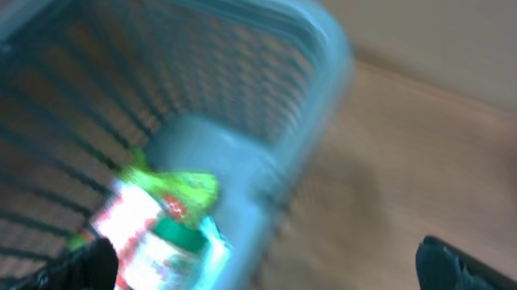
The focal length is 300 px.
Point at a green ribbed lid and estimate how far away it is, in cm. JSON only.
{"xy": [186, 237], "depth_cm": 35.0}
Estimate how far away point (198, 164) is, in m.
0.47
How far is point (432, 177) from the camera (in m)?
0.48
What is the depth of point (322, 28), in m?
0.25
